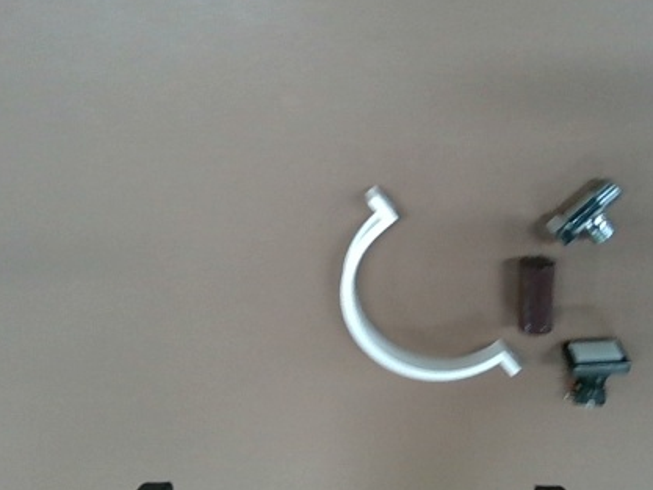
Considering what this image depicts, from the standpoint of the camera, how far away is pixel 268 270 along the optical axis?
51.6 cm

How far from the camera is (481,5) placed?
0.43 m

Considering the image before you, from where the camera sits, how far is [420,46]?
44.7cm

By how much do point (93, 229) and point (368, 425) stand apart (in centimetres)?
29.5

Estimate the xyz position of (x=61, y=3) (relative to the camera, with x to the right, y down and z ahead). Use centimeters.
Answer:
(-18.6, -17.0, 46.5)

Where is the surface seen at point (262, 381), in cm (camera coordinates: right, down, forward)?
(-5.8, 12.4, 55.4)

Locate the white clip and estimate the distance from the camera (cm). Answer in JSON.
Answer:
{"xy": [376, 346], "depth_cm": 50.8}

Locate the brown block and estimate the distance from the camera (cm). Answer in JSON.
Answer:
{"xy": [534, 293], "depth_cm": 47.2}

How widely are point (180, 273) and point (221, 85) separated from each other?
0.16 metres

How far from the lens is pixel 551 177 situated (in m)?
0.47

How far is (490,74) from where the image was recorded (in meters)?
0.45

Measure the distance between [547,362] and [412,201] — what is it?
19.3cm

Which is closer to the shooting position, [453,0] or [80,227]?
[453,0]

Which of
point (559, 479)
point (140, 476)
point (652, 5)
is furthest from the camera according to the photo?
point (140, 476)

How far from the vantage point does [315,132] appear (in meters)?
0.48

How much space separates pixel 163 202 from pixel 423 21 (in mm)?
245

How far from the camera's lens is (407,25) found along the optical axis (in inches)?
17.48

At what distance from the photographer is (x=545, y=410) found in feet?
1.76

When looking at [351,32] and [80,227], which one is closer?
[351,32]
